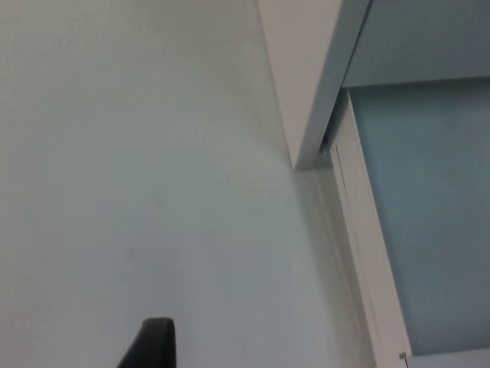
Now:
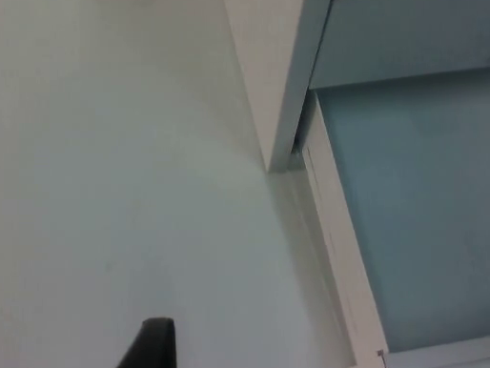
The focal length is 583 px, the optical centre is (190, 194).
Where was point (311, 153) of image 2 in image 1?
[339, 153]
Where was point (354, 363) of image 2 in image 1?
[374, 365]
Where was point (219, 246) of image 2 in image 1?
[243, 241]
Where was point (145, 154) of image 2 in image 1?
[172, 146]
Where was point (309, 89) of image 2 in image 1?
[342, 87]
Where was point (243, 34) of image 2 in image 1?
[276, 30]
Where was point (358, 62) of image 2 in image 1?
[394, 62]
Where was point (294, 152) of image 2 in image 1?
[322, 150]
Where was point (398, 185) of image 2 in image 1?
[426, 188]
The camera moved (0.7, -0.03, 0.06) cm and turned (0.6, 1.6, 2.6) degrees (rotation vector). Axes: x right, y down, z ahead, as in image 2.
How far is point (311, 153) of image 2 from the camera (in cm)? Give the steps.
Same point in image 1: (339, 153)
Lens distortion: small
Without the rotation = (339, 153) rotated by (-0.6, -1.6, -2.6) degrees = (320, 153)
Disparity in x = 320 - 311 = 9 px, too small to triangulate
Depth ≈ 41.8 cm
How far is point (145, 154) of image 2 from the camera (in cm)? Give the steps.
Same point in image 1: (172, 146)
Lens distortion: small
Without the rotation = (172, 146) rotated by (-0.6, -1.6, -2.6) degrees = (154, 153)
Disparity in x = 154 - 145 = 9 px, too small to triangulate
Depth ≈ 46.7 cm
